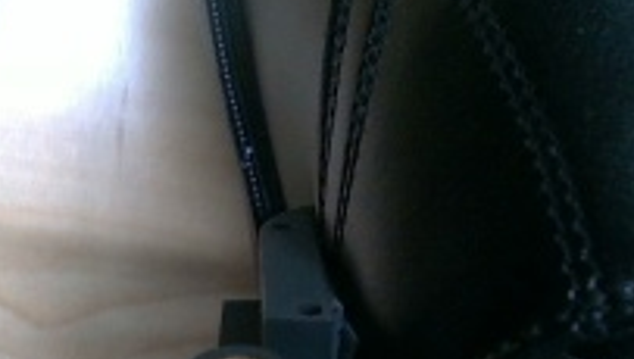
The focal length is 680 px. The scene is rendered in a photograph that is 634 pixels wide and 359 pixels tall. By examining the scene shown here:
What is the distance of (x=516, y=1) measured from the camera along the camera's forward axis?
0.074 metres

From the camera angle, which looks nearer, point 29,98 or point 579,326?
point 579,326

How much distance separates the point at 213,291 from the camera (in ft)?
0.606

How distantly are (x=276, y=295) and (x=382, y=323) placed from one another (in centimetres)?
1.4

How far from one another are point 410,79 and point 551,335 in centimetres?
3.4

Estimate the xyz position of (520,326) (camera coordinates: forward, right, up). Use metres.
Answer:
(0.071, 0.021, -0.015)

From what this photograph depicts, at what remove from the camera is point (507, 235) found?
73mm

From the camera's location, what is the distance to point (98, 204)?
0.174 metres

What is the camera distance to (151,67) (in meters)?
0.177

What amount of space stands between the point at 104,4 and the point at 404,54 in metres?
0.111

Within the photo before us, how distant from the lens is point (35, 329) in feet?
0.552

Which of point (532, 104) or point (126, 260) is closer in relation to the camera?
point (532, 104)

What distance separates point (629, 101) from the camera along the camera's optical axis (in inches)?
2.73

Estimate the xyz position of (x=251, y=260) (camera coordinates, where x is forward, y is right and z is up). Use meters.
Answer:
(0.188, -0.019, -0.023)

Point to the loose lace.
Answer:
[238, 70]

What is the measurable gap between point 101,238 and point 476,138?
0.406 feet

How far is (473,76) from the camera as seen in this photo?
0.077 metres
